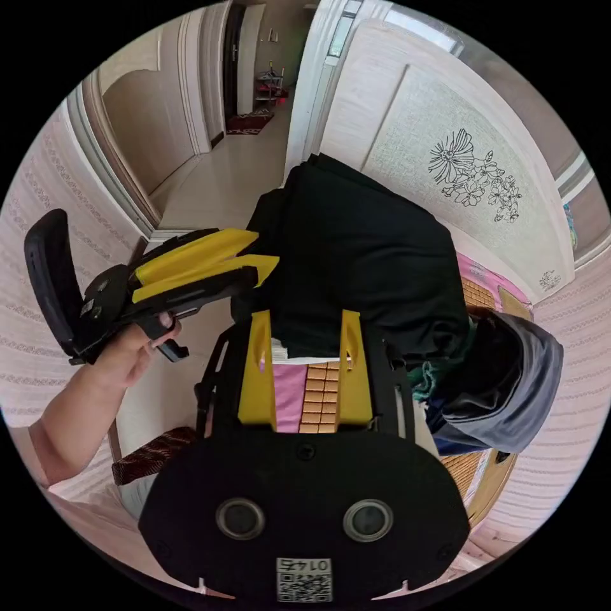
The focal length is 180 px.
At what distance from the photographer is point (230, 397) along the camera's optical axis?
64 millimetres

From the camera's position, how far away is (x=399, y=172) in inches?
11.95

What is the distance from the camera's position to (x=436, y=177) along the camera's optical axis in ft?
0.925

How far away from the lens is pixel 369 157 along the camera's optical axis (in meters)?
0.290

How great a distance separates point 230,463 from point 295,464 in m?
0.020

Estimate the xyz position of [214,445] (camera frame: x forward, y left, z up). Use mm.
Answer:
(43, 29, -43)

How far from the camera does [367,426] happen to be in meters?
0.056

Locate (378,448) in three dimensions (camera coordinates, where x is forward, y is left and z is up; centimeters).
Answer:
(4.2, -2.2, -4.2)

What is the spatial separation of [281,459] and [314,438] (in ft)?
0.040

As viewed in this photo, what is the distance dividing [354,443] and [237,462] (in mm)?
36

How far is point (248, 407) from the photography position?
0.200 feet

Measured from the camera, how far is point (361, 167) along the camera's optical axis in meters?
0.318

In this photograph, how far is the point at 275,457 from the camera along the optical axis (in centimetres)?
4.1

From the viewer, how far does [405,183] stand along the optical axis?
12.72 inches

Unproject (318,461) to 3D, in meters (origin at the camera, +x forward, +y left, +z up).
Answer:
(0.040, -0.004, -0.043)
